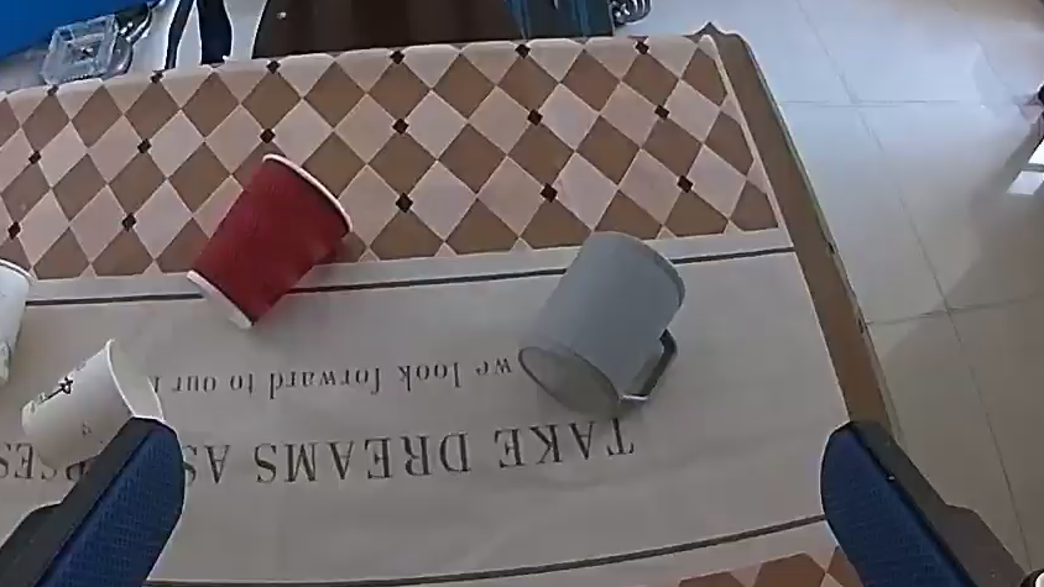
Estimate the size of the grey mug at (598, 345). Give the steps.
Physical size ~ 12.3 cm
Opposite edges: (560, 403), (659, 254)
Apparent size = sqrt((659 - 560)**2 + (403 - 254)**2) = 179 px
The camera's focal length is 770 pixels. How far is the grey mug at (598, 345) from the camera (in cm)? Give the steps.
Distance = focal length * physical size / apparent size = 770 * 12.3 / 179 = 52.9 cm
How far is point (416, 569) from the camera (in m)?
0.460
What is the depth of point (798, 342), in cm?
56.7
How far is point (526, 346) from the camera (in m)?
0.501
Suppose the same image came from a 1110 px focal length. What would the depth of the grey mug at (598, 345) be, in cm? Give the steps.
Distance = focal length * physical size / apparent size = 1110 * 12.3 / 179 = 76.3 cm
